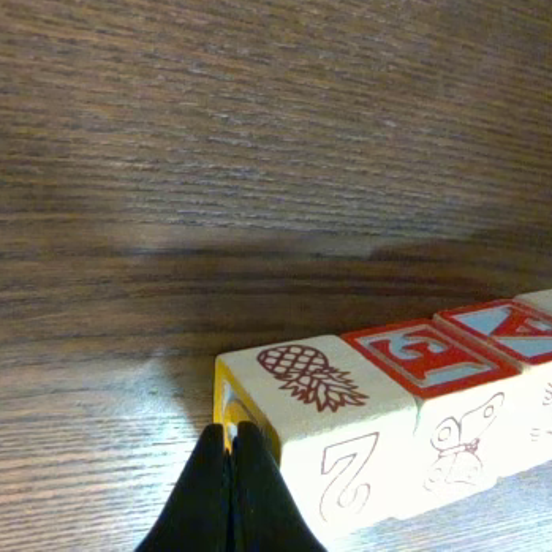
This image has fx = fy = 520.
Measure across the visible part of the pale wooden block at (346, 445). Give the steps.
True span ≈ 4.1 cm
Edges: (259, 347), (396, 501)
Apparent span = √((396 - 259)² + (501 - 347)²) = 206 px
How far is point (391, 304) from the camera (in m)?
0.13
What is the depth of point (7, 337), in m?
0.09
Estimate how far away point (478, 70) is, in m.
0.12
